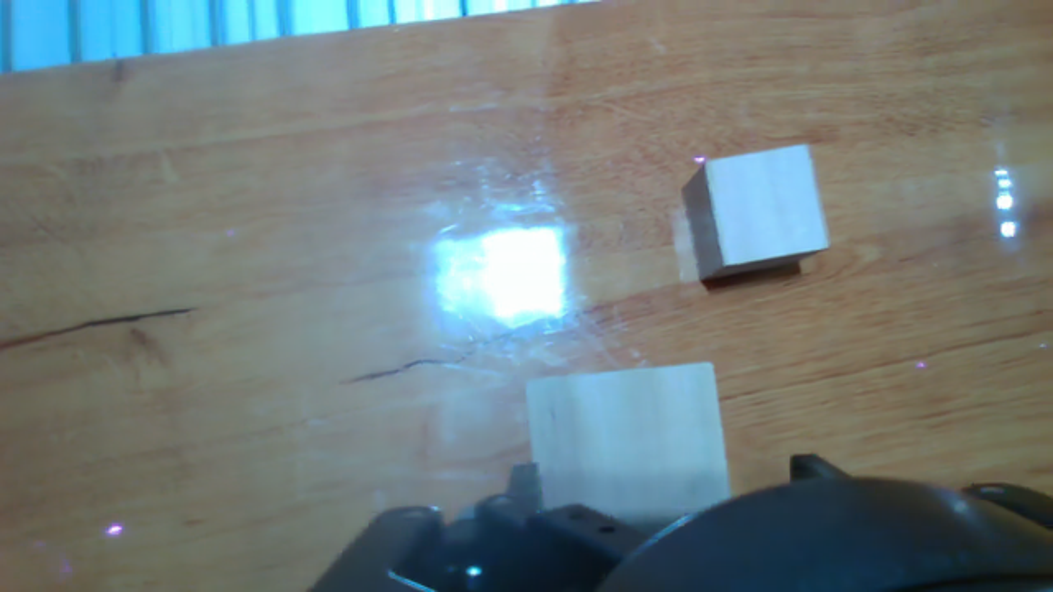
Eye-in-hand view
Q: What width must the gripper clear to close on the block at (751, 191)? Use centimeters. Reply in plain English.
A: The physical width of the block at (751, 191) comes out to 7.4 centimeters.
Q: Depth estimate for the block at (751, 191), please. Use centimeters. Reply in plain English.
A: Looking through the camera, the block at (751, 191) is about 41.3 centimeters away.
